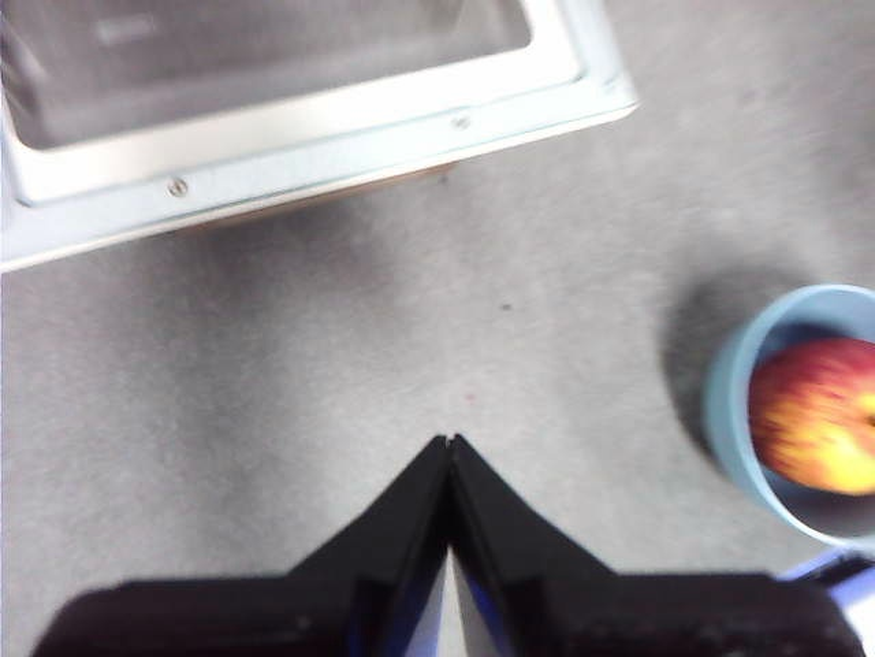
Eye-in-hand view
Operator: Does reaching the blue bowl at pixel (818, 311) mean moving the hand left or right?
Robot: Right
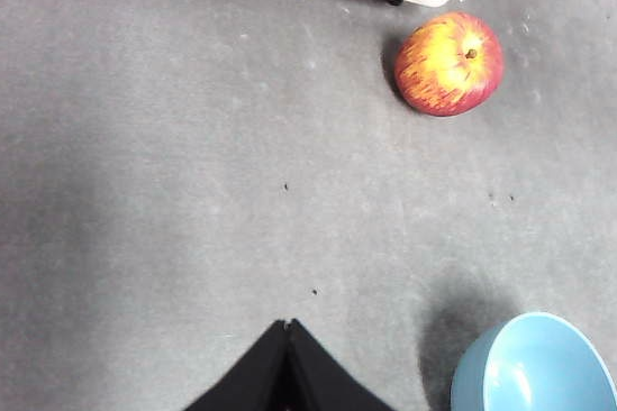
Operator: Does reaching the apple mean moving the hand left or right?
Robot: Right
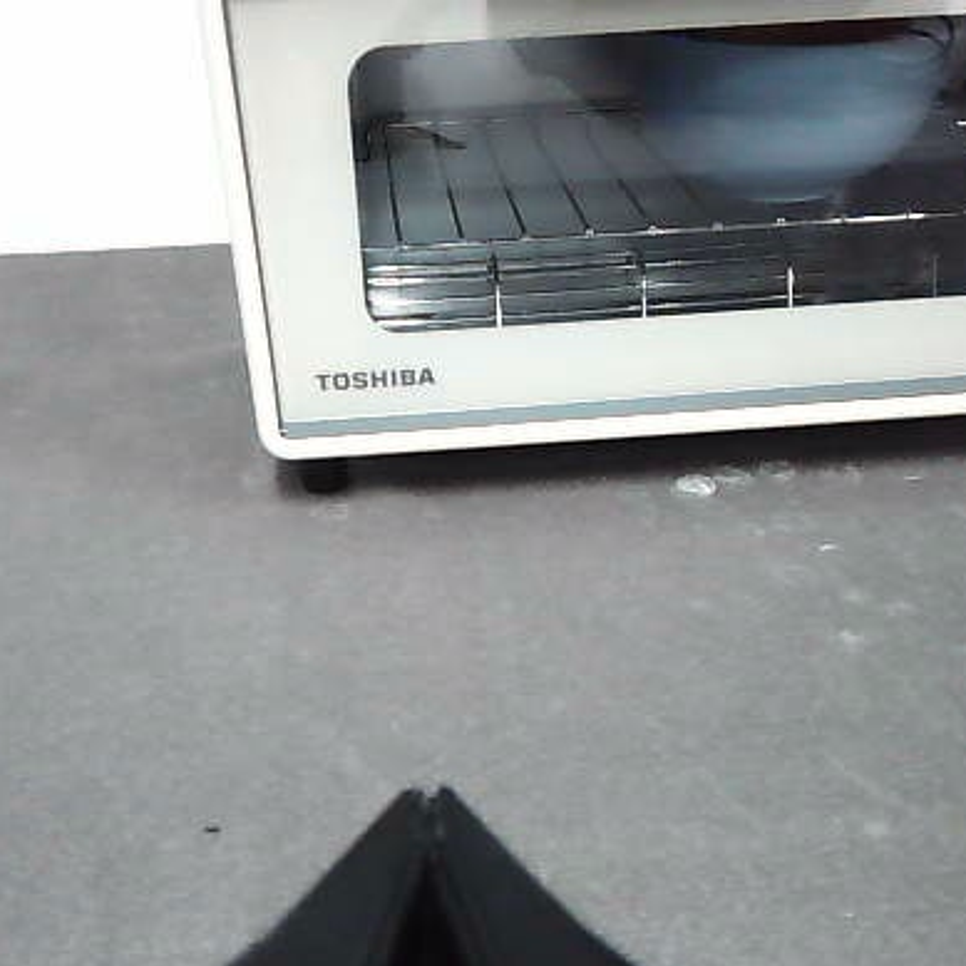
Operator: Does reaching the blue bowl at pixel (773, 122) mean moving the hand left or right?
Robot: Right
